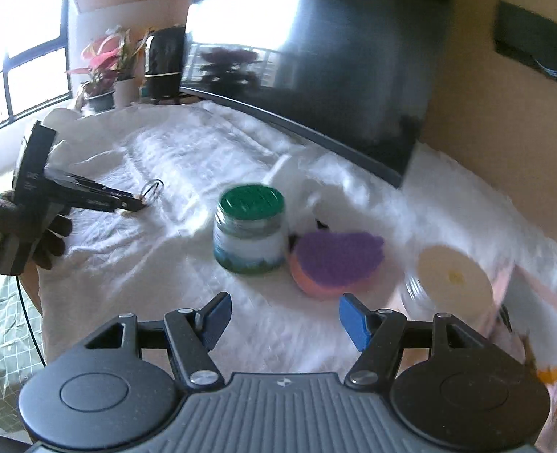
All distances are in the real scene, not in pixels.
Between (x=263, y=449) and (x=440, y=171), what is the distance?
0.399 metres

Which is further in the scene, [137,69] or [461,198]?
[137,69]

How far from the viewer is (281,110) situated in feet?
1.473

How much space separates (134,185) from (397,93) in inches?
16.94

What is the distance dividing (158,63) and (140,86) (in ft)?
0.972

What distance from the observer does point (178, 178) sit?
0.401 m

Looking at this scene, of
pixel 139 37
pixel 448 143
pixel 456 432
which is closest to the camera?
pixel 456 432

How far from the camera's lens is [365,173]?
413mm

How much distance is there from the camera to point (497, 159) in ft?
0.966

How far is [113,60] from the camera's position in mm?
617

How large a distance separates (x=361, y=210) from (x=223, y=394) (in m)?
0.358

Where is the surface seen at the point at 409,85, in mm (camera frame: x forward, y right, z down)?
(255, 150, -164)

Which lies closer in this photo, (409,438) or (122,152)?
(409,438)

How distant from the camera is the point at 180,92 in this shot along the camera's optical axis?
77.0 centimetres

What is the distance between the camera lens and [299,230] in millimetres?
304

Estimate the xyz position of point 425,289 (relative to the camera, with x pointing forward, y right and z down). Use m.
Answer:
(0.167, 0.103, 0.044)

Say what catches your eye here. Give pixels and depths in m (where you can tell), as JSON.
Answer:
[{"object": "purple-topped sponge", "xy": [335, 265], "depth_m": 0.276}, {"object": "cream lid", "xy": [453, 276], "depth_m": 0.176}, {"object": "plant", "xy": [106, 65], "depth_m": 0.615}, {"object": "pink tray", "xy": [542, 297]}, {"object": "green-lidded jar", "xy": [250, 228], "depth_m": 0.256}]

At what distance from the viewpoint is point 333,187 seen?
406mm
